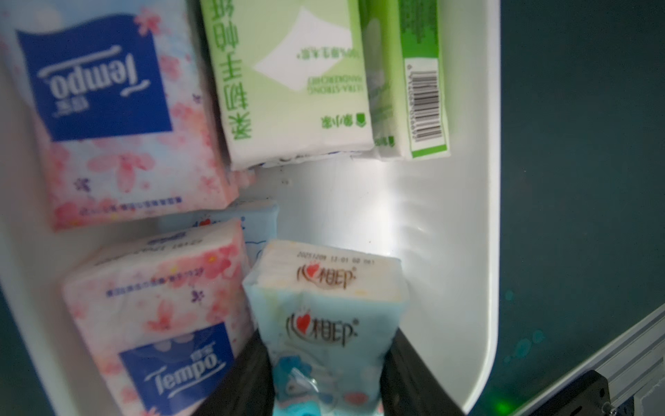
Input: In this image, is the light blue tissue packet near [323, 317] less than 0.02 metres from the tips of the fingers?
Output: No
